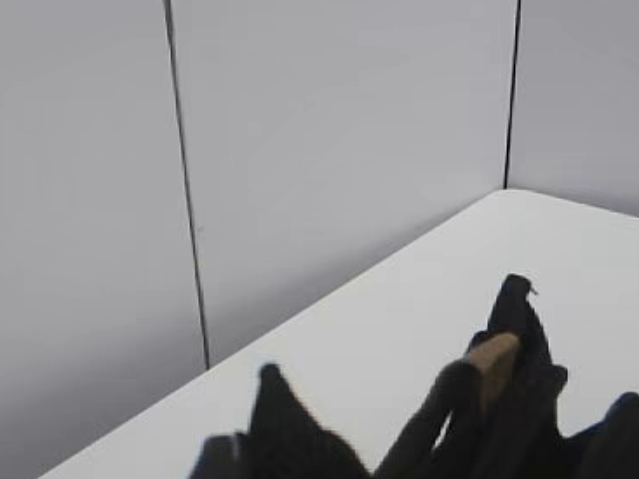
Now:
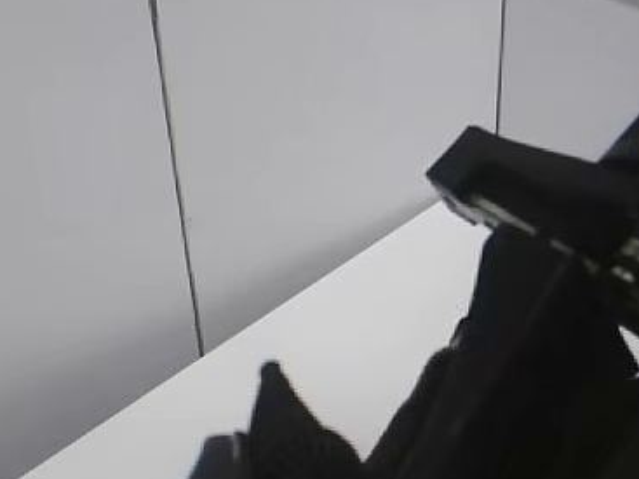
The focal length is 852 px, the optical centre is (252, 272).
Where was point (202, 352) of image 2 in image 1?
[209, 366]
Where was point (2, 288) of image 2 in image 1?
[10, 295]
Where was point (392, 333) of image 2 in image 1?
[401, 350]
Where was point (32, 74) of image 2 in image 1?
[45, 82]
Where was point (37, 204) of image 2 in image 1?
[47, 213]
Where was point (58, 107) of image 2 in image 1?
[70, 116]
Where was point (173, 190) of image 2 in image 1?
[183, 201]
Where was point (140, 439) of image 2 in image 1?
[144, 451]
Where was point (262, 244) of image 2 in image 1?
[271, 257]
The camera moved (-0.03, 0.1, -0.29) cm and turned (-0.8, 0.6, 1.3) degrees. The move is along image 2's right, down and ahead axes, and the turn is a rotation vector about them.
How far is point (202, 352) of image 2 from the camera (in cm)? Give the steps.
In image 1: (209, 366)
Lens distortion: small
With the camera's turn undone = (209, 366) rotated by (0.8, -0.6, -1.3) degrees = (202, 355)
Parallax in y = 355 − 352 = 3 px, too small to triangulate
Depth by eye ≈ 68.8 cm
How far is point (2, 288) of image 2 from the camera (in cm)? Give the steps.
In image 1: (10, 295)
Lens distortion: small
With the camera's turn undone = (10, 295) rotated by (0.8, -0.6, -1.3) degrees = (1, 289)
Parallax in x = 1 − 2 = -1 px, too small to triangulate
Depth by eye ≈ 54.3 cm
